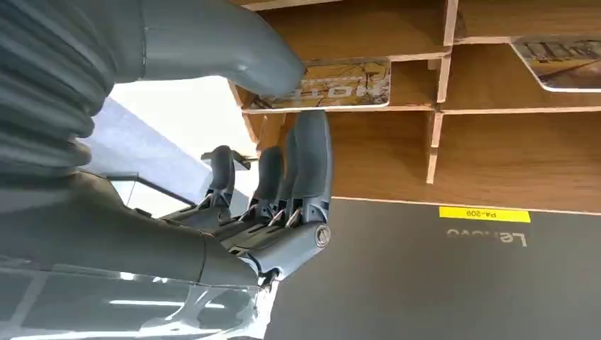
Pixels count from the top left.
the surface at column 373, row 166 compared to the surface at column 365, row 261, nearer ... surface at column 373, row 166
distance camera to the surface at column 468, row 165 (mm) ... 181
closer one (the surface at column 560, row 185, the surface at column 354, row 298) ... surface at column 560, row 185
farther-by the surface at column 472, row 240 vs the surface at column 362, row 142 (mm) ... 62
3D distance between the surface at column 354, row 298 and the surface at column 560, row 185 (mm) ... 170
